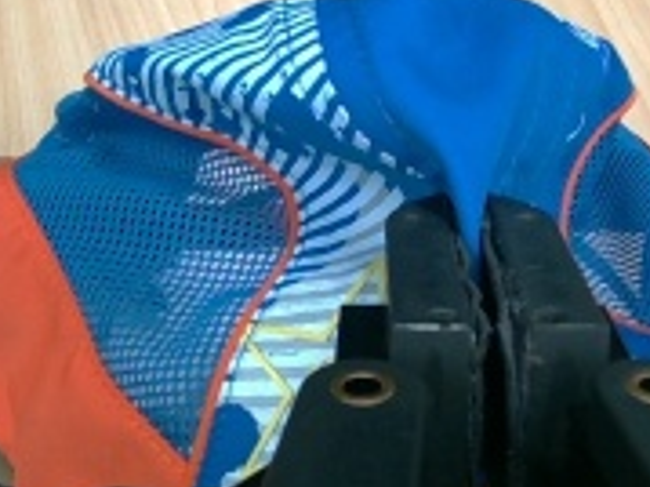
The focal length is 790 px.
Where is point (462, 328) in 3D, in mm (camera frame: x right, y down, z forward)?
(14, 9, 79)

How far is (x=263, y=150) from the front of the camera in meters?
0.136

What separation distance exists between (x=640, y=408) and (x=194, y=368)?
0.085m

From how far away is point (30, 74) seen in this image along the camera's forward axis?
0.416 meters

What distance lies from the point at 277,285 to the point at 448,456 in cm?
5.9

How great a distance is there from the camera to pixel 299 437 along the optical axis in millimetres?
66

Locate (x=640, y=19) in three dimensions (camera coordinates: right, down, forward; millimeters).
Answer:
(188, -132, 448)

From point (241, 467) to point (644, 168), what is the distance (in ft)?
0.299

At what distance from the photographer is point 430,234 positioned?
0.099 m

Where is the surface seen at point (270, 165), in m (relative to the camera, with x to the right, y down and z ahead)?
(-0.009, -0.013, 0.136)

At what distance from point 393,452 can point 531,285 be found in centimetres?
2.9

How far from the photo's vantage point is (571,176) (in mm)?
138

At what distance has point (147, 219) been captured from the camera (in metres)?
0.152

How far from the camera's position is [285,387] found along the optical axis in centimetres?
12.8

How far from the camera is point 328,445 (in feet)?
0.213

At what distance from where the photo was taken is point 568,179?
137mm

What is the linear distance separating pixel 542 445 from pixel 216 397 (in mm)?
66
